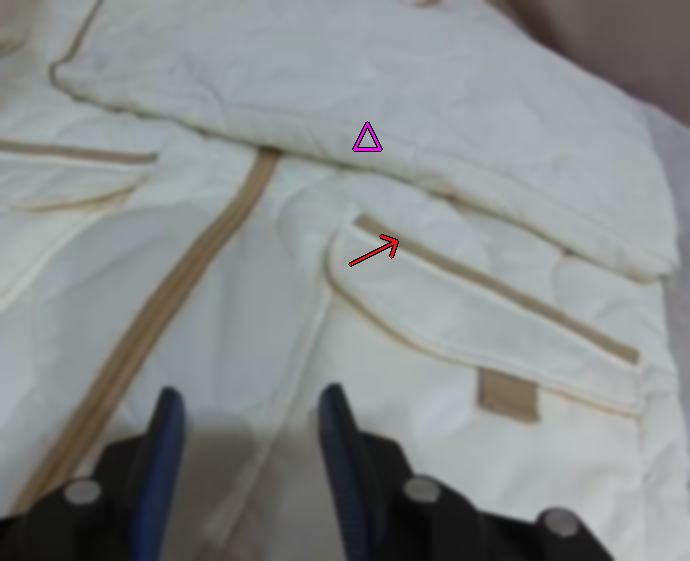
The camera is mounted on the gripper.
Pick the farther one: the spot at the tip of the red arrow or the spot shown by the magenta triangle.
the spot shown by the magenta triangle

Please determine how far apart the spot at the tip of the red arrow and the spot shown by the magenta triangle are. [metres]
0.074 m

